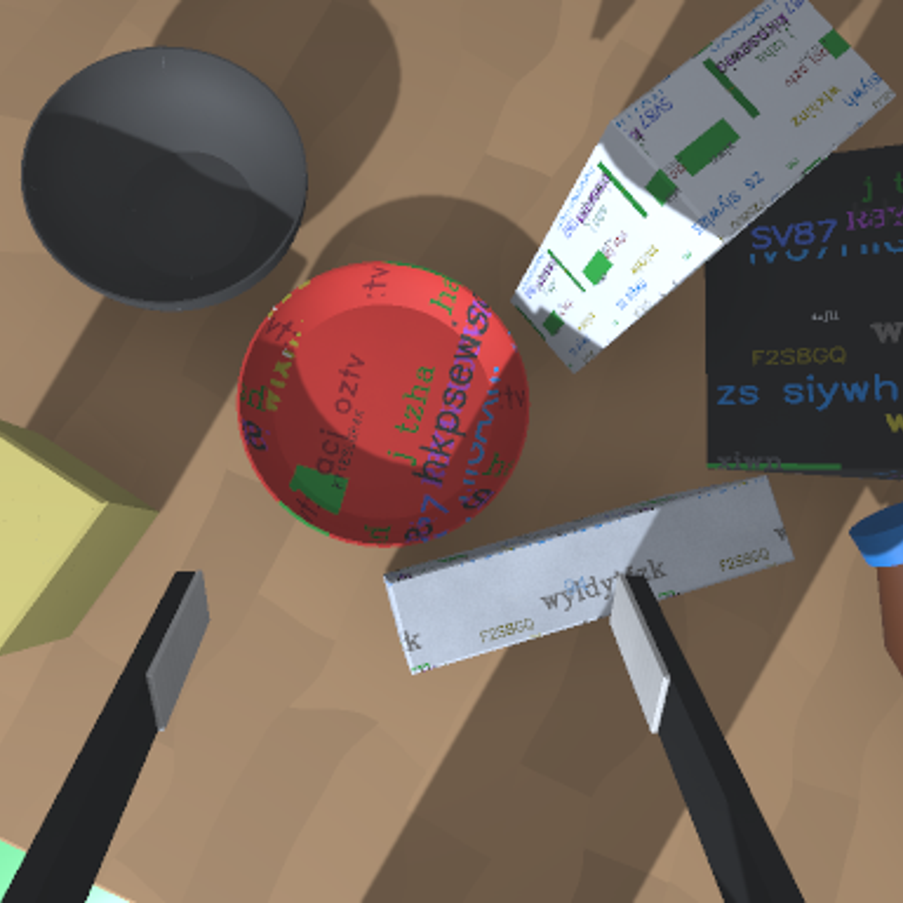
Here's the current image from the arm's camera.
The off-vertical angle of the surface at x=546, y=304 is 0°.
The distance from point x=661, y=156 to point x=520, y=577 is 12 centimetres.
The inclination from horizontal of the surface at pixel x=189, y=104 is 45°.
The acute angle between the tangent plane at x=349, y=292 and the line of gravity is 37°.
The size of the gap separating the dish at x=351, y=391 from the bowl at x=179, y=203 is 1 centimetre.
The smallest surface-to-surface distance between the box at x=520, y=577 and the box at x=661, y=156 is 6 centimetres.
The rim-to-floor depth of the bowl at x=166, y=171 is 3 centimetres.
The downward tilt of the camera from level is 79°.
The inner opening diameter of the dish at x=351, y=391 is 11 centimetres.
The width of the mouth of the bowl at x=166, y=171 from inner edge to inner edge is 10 centimetres.
